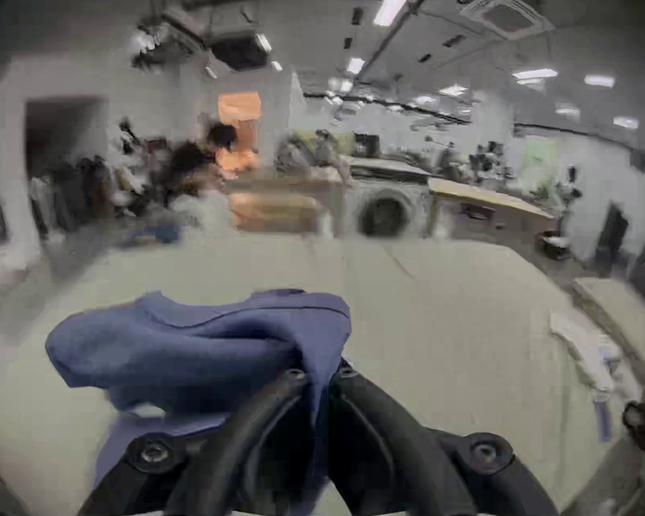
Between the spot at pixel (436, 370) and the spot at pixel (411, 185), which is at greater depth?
The spot at pixel (411, 185).
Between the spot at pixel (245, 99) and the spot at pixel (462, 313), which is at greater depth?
The spot at pixel (245, 99).
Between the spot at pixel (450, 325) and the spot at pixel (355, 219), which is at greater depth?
The spot at pixel (355, 219).
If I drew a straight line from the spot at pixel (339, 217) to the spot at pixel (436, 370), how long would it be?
~1.26 m.
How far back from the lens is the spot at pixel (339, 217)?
~1.55 m.
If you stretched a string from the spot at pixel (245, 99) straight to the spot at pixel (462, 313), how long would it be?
~6.69 m.
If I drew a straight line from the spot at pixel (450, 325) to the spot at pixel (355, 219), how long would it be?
~1.14 m.
